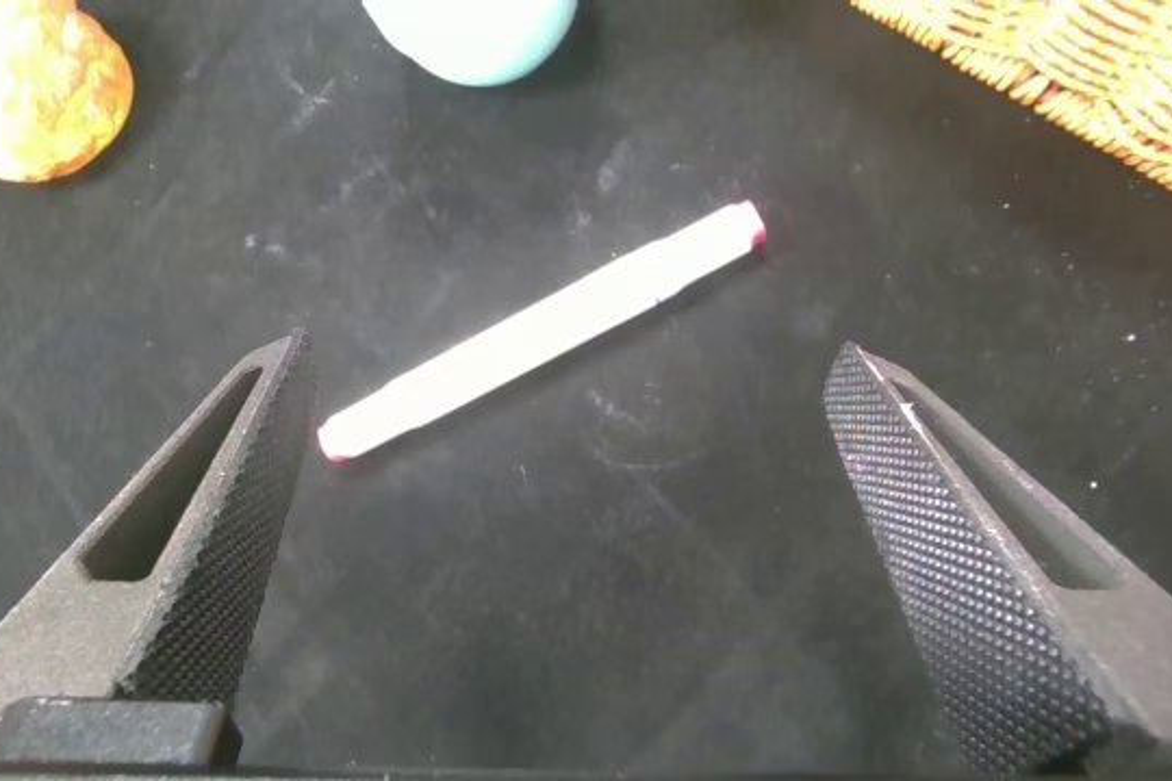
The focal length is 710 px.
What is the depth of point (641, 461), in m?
0.217
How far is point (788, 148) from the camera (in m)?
0.220
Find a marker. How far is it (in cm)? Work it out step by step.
Position in the image: (641, 278)
Opposite edges: (322, 444), (758, 219)
Span in pixels = sqrt((758 - 322)^2 + (444 - 219)^2) = 491 px
Actual span ≈ 15.4 cm
Distance from the camera = focal length * actual span / span in pixels = 710 * 15.4 / 491 = 22.3 cm
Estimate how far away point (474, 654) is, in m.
0.221
